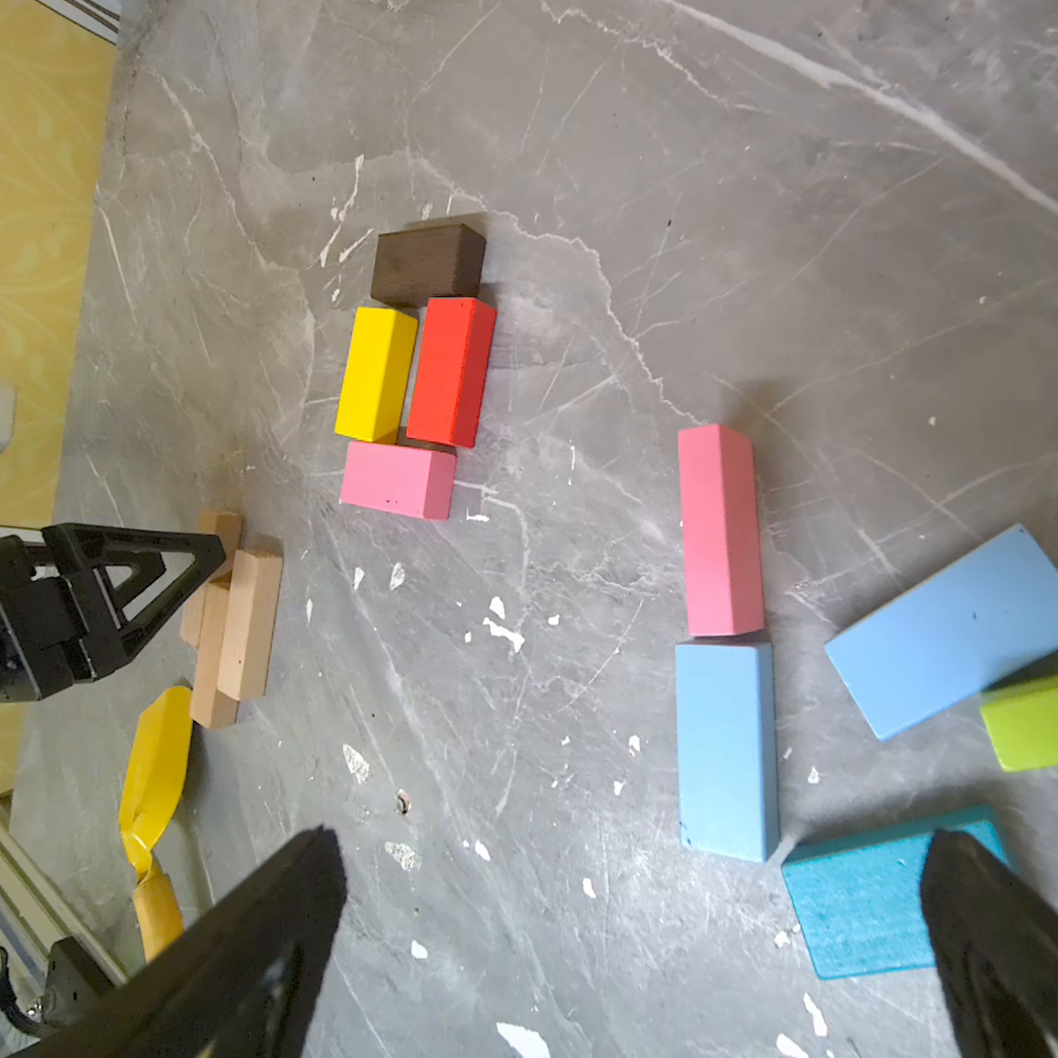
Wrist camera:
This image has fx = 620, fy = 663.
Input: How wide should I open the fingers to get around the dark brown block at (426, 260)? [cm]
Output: Looks like 3.2 centimeters.
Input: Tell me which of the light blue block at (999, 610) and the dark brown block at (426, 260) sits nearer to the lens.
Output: The light blue block is nearer the lens.
